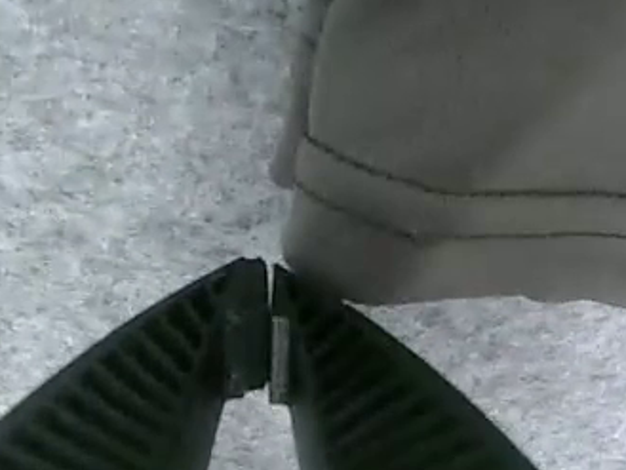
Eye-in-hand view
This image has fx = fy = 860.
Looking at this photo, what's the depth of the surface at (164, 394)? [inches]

~4.1 in.

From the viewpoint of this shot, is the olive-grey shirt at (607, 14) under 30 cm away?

Yep.

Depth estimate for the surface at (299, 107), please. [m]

~0.150 m.

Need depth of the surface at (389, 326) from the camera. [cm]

~18.4 cm.

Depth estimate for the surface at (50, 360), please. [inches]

~7.8 in.

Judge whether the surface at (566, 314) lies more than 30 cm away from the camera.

Nope.

